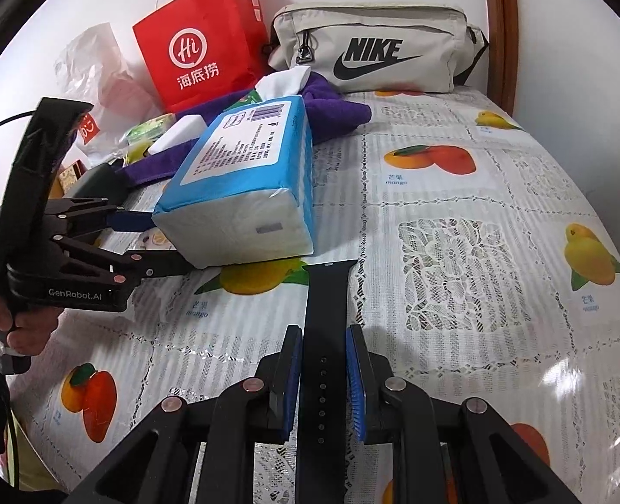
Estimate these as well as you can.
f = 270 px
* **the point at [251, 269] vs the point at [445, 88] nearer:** The point at [251, 269]
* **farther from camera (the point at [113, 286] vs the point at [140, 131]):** The point at [140, 131]
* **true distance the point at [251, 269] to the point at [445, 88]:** 441 millimetres
